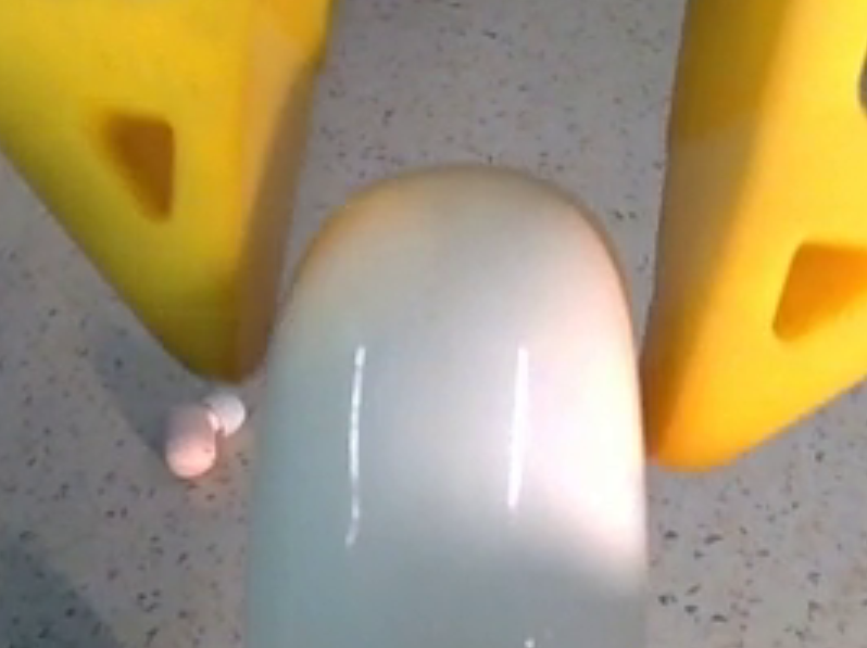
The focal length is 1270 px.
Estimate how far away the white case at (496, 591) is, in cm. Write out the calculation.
Physical size ~ 1.9 cm
Edges: (249, 591), (646, 591)
Size in pixels = 646 - 249 = 397 px
Distance from the camera = focal length * physical size / size in pixels = 1270 * 1.9 / 397 = 6.1 cm
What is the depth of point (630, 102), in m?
0.440
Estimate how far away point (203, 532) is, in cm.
32.5
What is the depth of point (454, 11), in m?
0.493
